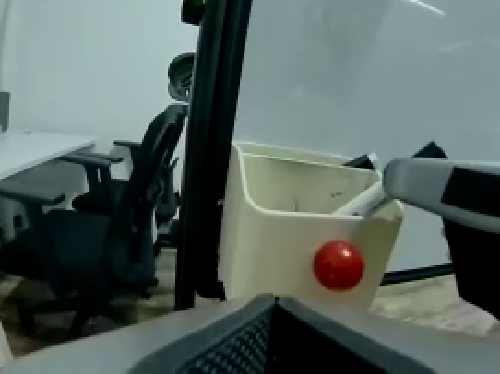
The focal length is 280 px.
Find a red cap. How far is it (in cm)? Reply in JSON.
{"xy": [340, 264], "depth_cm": 15.6}
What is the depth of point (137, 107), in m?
1.79
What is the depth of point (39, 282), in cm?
116.5
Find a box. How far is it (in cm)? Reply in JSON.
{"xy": [281, 225], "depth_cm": 15.9}
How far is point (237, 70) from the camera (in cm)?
23.1
